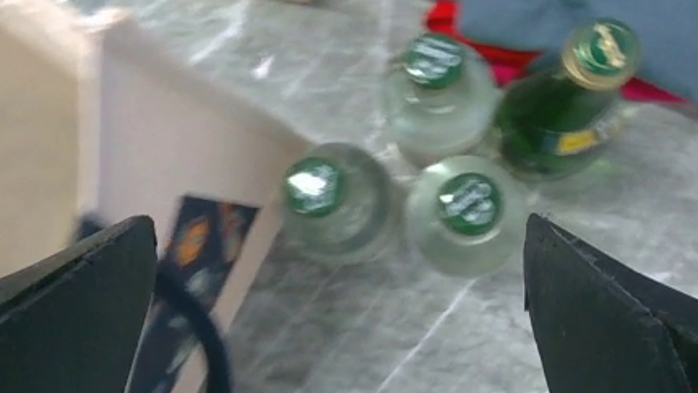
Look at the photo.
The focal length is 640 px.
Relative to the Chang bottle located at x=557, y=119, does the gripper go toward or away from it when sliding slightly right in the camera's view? toward
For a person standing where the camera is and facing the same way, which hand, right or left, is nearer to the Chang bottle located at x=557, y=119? right
